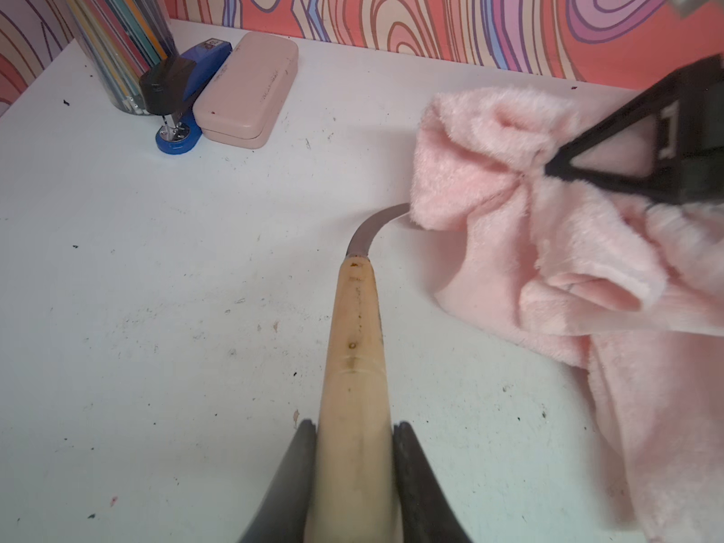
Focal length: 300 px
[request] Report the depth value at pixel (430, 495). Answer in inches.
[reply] Roughly 2.6 in from the viewpoint.
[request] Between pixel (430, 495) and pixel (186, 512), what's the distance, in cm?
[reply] My estimate is 17.9 cm.
